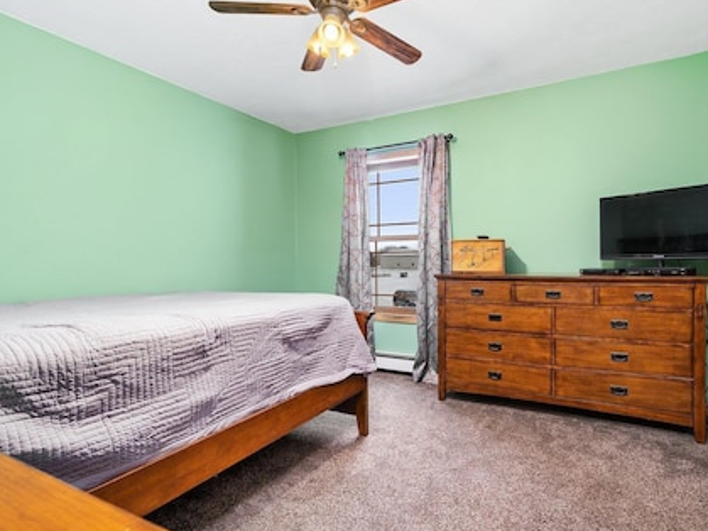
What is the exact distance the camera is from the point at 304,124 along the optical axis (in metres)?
4.31

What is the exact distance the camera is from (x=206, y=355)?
1.64 metres

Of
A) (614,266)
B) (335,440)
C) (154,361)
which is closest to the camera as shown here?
(154,361)

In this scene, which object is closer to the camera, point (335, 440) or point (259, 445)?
point (259, 445)

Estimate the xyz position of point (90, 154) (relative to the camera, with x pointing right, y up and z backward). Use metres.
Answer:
(-1.72, 0.74, -2.98)

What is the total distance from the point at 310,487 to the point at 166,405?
0.84 meters

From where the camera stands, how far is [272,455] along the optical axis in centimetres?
230

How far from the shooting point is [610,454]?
205 cm

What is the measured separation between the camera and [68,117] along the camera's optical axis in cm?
288

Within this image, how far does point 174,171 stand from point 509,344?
9.54 ft

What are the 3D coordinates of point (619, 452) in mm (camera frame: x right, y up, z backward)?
(1459, -1020, -2059)

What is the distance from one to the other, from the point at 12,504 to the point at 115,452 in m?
0.83

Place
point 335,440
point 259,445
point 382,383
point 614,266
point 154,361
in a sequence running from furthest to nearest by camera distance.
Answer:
point 382,383 > point 614,266 > point 335,440 > point 259,445 > point 154,361

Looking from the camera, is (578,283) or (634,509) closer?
(634,509)

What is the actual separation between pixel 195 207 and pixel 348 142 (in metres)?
1.62

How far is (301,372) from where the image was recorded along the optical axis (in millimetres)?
2038

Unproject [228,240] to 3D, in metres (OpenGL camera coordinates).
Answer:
(-1.09, 0.23, -3.91)

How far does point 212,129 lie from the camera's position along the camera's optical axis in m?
3.75

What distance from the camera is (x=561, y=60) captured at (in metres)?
2.74

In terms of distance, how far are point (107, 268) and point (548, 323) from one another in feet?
9.98

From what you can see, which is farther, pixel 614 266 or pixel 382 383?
pixel 382 383

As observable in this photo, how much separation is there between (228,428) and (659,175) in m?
3.18

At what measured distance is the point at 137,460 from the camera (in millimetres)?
1396
